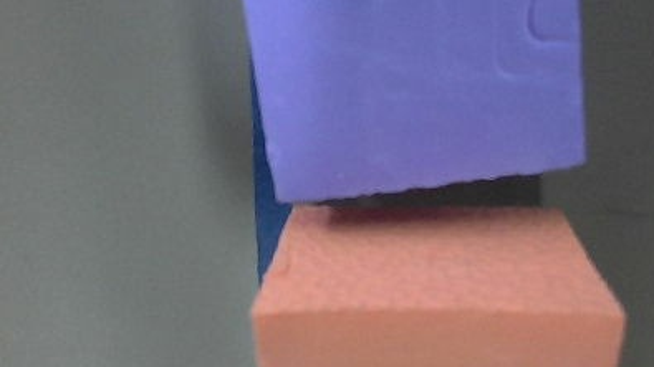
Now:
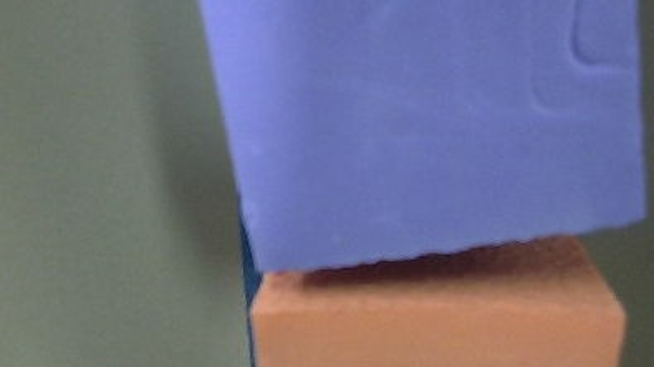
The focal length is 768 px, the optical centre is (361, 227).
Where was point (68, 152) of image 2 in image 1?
[110, 113]
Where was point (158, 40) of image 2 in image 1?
[190, 18]
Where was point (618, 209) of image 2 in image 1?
[561, 154]
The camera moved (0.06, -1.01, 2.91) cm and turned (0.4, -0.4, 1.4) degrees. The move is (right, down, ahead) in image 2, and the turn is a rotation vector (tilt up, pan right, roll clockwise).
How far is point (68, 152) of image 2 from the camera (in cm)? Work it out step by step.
Same point in image 1: (110, 113)
Lens distortion: small
Without the rotation = (110, 113) rotated by (-0.4, 0.4, -1.4) degrees = (114, 125)
Shift in x = 114 − 68 = 46 px
Pixels from centre = 114 − 361 = -247 px
Depth = (focal length × move right − pixels from centre × move ahead) ÷ shift = (768 × 0.06 − (-247) × 2.91) ÷ 46 = (46.08 − (-718.77)) ÷ 46 = 764.85 ÷ 46 = 16.6 cm
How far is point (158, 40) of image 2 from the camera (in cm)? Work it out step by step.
Same point in image 1: (190, 18)
Lens distortion: small
Without the rotation = (190, 18) rotated by (-0.4, 0.4, -1.4) degrees = (191, 28)
Shift in x = 191 − 158 = 33 px
Pixels from centre = 191 − 361 = -170 px
Depth = (focal length × move right − pixels from centre × move ahead) ÷ shift = (768 × 0.06 − (-170) × 2.91) ÷ 33 = (46.08 − (-494.7)) ÷ 33 = 540.78 ÷ 33 = 16.4 cm
